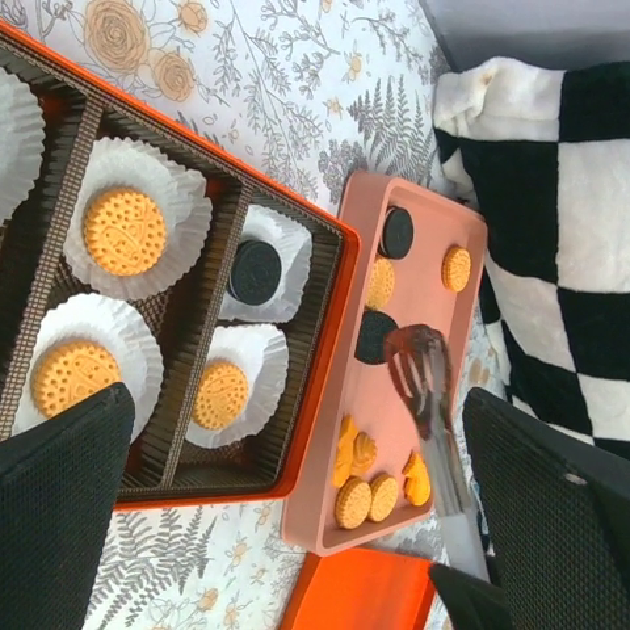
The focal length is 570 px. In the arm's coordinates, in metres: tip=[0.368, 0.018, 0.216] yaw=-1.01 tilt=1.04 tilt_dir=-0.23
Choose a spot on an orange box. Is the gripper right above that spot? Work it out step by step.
Orange box: at (327, 341)
Where the gripper would land: (16, 309)
Error right in the picture ~ 0.210 m
Error up in the picture ~ -0.054 m
Picture right, in the arm's axes = (cos(yaw), sin(yaw)) = (cos(-1.01), sin(-1.01)) = (0.532, -0.847)
Picture up, in the arm's axes = (-sin(yaw), cos(yaw)) = (0.847, 0.532)
Move = error right * picture right + error up * picture up = 0.210 * (0.532, -0.847) + (-0.054) * (0.847, 0.532) = (0.066, -0.207) m
Goal = tip + move = (0.368, 0.018) + (0.066, -0.207) = (0.434, -0.189) m
Distance to move = sqrt(0.066**2 + (-0.207)**2) = 0.217 m
Lined up (within 0.02 m)? 0.217 >= 0.02, so no
